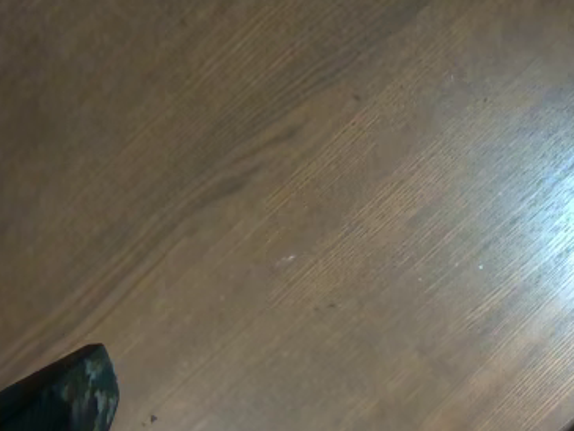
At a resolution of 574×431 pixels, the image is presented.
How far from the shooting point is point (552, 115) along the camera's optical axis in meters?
0.33

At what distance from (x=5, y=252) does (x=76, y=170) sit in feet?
0.24

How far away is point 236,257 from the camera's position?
36.2 centimetres

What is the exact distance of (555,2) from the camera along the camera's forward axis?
1.034ft

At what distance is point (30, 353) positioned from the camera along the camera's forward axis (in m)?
0.38

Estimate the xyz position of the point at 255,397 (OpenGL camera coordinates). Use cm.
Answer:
(-2.1, -13.1, -38.2)

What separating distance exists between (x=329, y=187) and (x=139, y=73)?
0.473 ft

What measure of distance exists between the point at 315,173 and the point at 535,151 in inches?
6.13

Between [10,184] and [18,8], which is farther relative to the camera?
[10,184]

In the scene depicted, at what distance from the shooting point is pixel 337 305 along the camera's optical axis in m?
0.37

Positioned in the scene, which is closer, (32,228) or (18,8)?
(18,8)

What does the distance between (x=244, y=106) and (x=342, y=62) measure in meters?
0.07

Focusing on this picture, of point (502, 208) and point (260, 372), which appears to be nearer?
point (502, 208)

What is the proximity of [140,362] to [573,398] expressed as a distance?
323mm

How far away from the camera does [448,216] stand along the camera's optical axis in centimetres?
34.9

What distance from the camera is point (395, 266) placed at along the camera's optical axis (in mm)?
358

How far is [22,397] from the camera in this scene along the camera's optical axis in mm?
81

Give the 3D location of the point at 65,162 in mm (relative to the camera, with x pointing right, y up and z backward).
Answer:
(-143, 35, -355)

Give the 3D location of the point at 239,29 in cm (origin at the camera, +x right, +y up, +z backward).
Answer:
(-3.0, 12.1, -33.2)

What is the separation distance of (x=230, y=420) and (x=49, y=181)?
0.21 m

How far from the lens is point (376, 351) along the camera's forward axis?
371mm
